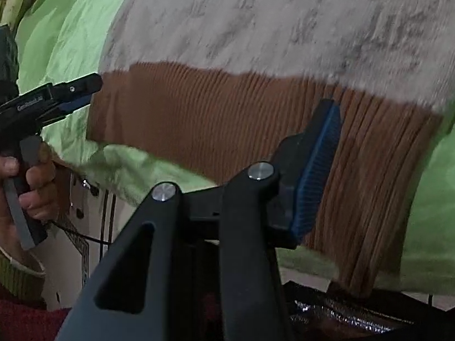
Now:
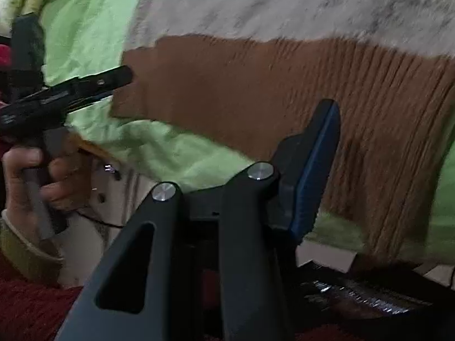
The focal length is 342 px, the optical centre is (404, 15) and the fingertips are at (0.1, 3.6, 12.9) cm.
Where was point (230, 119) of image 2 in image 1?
[204, 150]
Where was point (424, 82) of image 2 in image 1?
[392, 127]
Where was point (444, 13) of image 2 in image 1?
[412, 56]
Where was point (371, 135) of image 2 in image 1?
[342, 175]
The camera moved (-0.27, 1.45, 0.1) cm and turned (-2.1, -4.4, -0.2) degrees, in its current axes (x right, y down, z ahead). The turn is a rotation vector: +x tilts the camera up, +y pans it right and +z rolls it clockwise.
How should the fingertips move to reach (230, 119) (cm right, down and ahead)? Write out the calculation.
Match in image 1: (204, 150)
Lens distortion: too large to triangulate
Depth by eye ≈ 18.4 cm
Right of the camera ≈ -10.8 cm
Down from the camera ≈ 6.4 cm
Offset = (right, down, depth) - fingertips = (-10.8, 6.4, 18.4) - (0.1, 3.6, 12.9) = (-10.9, 2.8, 5.5) cm
Between the fingers? no
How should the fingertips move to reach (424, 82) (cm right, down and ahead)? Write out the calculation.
Match in image 1: (392, 127)
Lens distortion: too large to triangulate
Depth by eye ≈ 13.8 cm
Right of the camera = (x - centre x) · depth / focal length = (424 - 404) · 13.8 / 342 = 0.8 cm
Down from the camera = (y - centre y) · depth / focal length = (82 - 15) · 13.8 / 342 = 2.7 cm
Offset = (right, down, depth) - fingertips = (0.8, 2.7, 13.8) - (0.1, 3.6, 12.9) = (0.7, -0.9, 0.9) cm
Between the fingers? maybe
